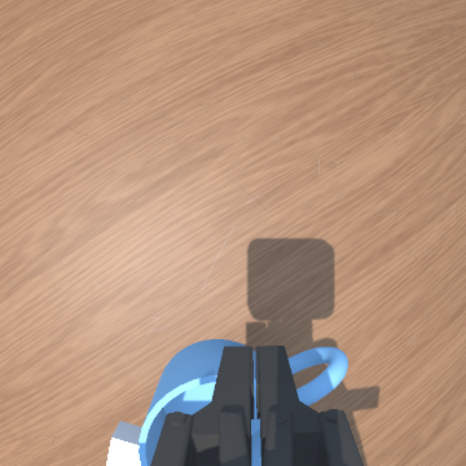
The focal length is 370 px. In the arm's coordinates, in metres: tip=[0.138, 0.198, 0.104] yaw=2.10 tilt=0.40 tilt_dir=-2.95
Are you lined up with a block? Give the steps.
Block: pixel (124, 445)
Going straight down, the gripper lands at: (233, 326)
Offset right in the picture ≈ -0.068 m
Offset up in the picture ≈ -0.069 m
Picture right, in the arm's axes = (cos(yaw), sin(yaw)) = (cos(2.10), sin(2.10)) = (-0.505, 0.863)
Picture up, in the arm's axes = (-sin(yaw), cos(yaw)) = (-0.863, -0.505)
Move = offset right × picture right + offset up × picture up = -0.068 × (-0.505, 0.863) + (-0.069) × (-0.863, -0.505) = (0.094, -0.024) m
Goal = tip + move = (0.138, 0.198) + (0.094, -0.024) = (0.232, 0.174) m
Distance to move = √(0.094² + (-0.024)²) = 0.097 m
Lined up (within 0.02 m)? 0.097 ≥ 0.02, so no
